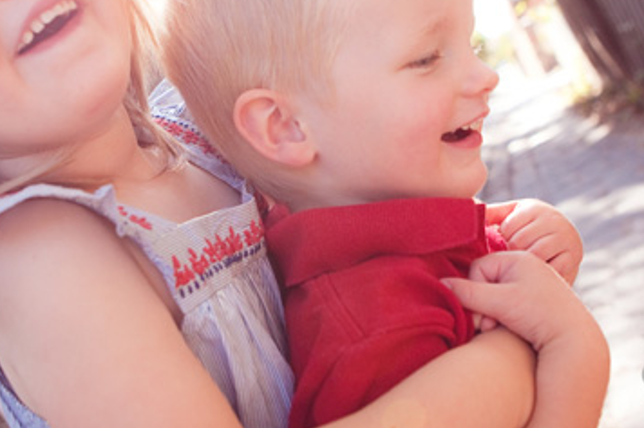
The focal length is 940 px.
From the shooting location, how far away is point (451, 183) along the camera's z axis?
3.60 feet

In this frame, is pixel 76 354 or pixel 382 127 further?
pixel 382 127

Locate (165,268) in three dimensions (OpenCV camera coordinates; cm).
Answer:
(-17, 6, 100)

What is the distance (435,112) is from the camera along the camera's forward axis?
104 centimetres

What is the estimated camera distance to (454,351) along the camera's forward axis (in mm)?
907

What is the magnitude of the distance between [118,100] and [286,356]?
1.16 feet

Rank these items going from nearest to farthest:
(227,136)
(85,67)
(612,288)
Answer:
(85,67) < (227,136) < (612,288)

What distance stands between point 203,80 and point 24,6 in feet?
0.84

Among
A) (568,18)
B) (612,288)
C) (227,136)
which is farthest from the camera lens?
(568,18)

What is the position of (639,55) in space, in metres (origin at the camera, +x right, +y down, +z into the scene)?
(2.28, -1.15, 6.82)

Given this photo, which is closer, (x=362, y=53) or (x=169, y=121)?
(x=362, y=53)

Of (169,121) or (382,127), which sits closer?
(382,127)

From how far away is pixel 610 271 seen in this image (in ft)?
12.6

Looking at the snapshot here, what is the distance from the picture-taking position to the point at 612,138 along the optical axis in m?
6.91

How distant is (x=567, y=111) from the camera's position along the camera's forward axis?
9.95 meters

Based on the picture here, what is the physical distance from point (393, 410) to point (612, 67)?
7585mm

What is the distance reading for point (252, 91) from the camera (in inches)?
42.9

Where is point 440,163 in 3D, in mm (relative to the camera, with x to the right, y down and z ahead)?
(135, -59, 1085)

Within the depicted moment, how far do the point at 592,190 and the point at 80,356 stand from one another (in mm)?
4947

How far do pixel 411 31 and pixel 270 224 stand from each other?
320mm

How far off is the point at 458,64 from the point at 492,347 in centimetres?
32

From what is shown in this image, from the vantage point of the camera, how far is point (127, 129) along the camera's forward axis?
121cm

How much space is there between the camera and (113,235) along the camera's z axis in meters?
0.96
